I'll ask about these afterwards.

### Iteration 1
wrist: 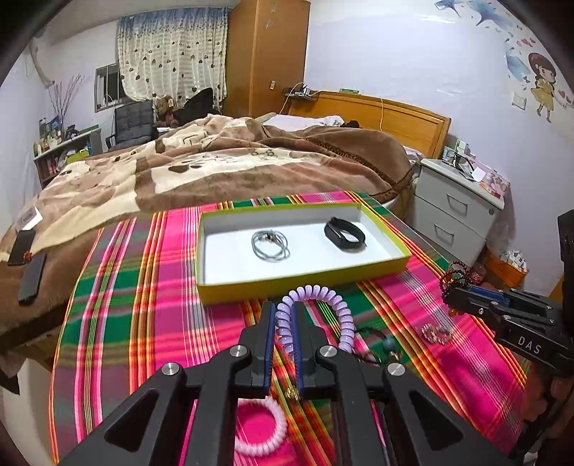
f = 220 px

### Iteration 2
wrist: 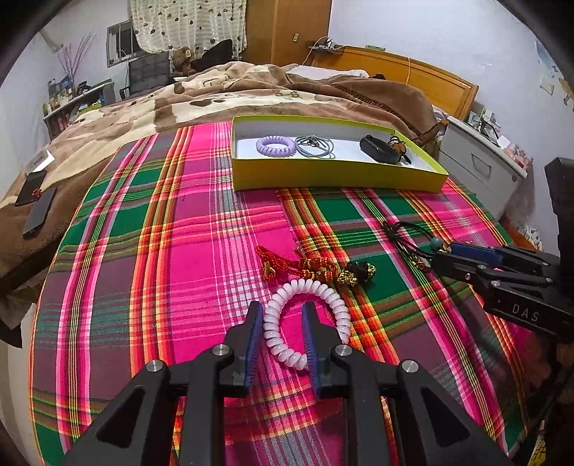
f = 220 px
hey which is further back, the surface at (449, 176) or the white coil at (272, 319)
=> The surface at (449, 176) is further away.
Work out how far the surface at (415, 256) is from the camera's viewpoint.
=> Around 168 millimetres.
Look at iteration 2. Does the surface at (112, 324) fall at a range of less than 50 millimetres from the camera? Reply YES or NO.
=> NO.
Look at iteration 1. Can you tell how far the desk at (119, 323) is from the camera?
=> About 186 millimetres from the camera.
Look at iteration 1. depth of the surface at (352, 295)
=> Roughly 254 millimetres from the viewpoint.
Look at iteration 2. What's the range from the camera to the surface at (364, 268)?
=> Roughly 141 millimetres.
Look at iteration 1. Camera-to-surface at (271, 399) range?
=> The camera is 144 millimetres from the surface at (271, 399).
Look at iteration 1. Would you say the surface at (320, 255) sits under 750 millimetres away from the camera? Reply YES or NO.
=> YES.
